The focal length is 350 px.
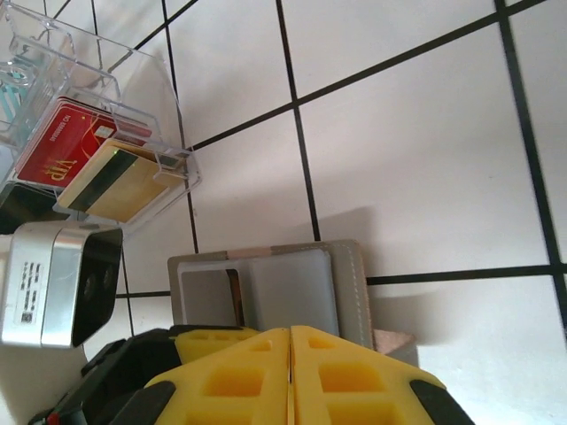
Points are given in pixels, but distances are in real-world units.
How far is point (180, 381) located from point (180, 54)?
0.244m

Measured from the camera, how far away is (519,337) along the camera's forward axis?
13.5cm

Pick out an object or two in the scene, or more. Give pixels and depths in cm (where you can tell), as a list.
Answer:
- clear tray (168, 115)
- red card (54, 147): 22.1 cm

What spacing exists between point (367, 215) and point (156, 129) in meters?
0.147

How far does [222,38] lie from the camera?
22.5cm

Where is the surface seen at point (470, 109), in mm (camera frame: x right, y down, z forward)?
(77, -44, 143)

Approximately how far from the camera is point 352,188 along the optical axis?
6.88 inches

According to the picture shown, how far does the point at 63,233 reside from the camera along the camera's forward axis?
121 millimetres

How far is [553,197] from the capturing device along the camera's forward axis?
12.8 centimetres

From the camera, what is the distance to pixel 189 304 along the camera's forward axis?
0.772 feet

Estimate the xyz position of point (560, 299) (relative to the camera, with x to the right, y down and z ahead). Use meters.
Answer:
(0.102, 0.031, 0.127)

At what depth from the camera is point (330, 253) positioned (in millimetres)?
167

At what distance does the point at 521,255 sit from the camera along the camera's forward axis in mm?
134

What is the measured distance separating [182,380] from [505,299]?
5.10 inches

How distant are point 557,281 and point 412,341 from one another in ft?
0.201

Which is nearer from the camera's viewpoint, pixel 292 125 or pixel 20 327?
pixel 20 327

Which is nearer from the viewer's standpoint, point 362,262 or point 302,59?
point 362,262

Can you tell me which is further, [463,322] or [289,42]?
[289,42]
